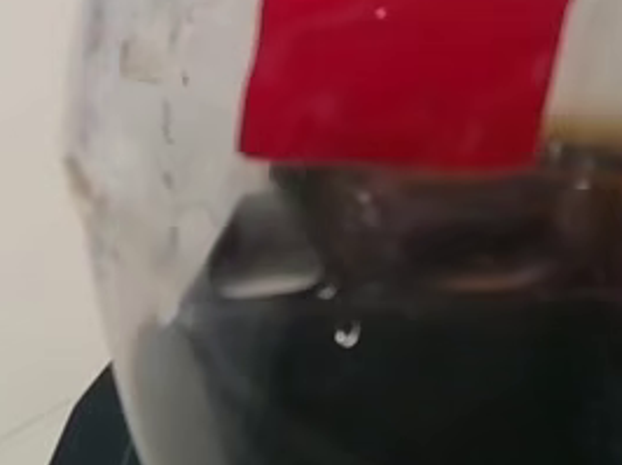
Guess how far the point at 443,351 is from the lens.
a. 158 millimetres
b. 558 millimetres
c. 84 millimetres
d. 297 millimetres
c
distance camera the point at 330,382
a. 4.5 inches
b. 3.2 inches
b
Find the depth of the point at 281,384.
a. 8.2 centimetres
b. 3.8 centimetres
a
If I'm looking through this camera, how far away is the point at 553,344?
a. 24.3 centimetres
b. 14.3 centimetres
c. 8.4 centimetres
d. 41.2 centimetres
c
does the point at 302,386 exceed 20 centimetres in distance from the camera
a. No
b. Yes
a
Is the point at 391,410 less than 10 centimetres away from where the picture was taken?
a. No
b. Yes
b
